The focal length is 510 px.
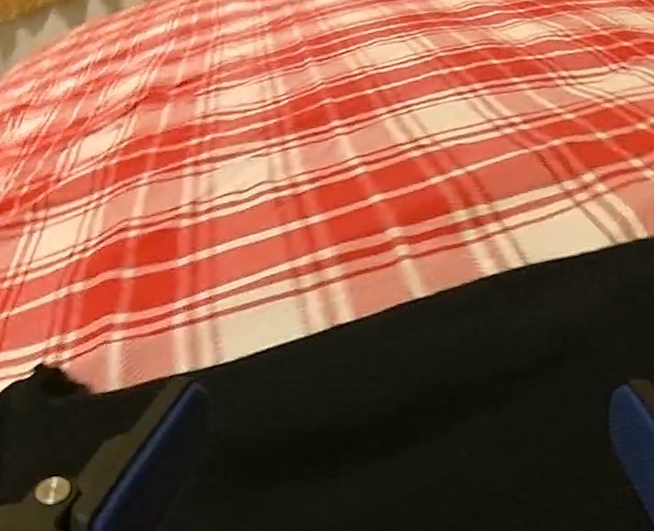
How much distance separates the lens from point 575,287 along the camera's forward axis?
0.21m

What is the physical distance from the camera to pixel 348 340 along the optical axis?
22.6 cm

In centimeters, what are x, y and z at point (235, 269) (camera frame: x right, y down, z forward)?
(-5.3, 0.3, 29.1)

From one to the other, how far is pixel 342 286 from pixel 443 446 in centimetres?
10.5

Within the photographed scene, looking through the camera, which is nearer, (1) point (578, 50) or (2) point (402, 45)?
(1) point (578, 50)

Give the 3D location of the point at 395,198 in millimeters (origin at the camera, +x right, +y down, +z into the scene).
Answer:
(42, -41, 305)

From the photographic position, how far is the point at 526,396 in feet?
0.61

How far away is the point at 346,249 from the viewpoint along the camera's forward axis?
279 millimetres

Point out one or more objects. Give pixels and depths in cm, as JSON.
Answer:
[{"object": "bed", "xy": [389, 141], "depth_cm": 36.2}]

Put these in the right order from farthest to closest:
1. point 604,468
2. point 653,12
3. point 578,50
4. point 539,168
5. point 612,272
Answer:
point 653,12 → point 578,50 → point 539,168 → point 612,272 → point 604,468

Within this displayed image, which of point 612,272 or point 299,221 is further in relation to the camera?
point 299,221

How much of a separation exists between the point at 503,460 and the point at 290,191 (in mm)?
227

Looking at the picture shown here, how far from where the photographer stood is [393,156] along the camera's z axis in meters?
0.34

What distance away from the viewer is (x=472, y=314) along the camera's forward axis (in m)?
0.22

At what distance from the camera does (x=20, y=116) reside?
2.151ft

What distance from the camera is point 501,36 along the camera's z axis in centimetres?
48.7

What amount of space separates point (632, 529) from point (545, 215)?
0.589 ft

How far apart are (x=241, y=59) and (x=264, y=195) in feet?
1.07
